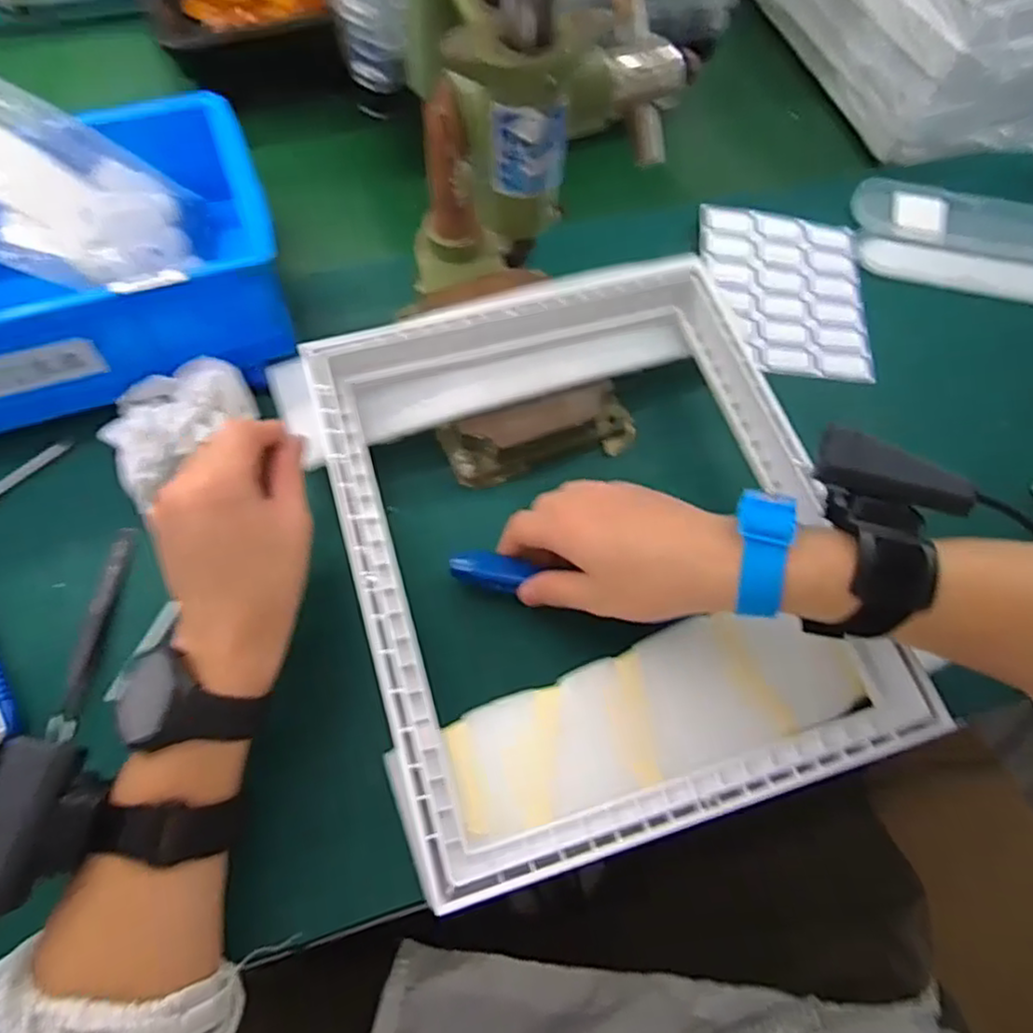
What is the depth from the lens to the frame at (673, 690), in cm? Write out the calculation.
Opposite edges: (511, 293), (702, 824)
True span parallel to the image plane: about 32.7 cm
Span in the image = sqrt((702 - 511)^2 + (824 - 293)^2) = 564 px
Focal length: about 680 px
Distance = focal length * true span / span in the image = 680 * 32.7 / 564 = 39.4 cm
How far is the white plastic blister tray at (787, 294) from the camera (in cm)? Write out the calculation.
Opposite edges: (783, 215), (783, 375)
True span parallel to the image plane: about 12.9 cm
Span in the image = 375 - 215 = 160 px
Distance = focal length * true span / span in the image = 680 * 12.9 / 160 = 54.8 cm
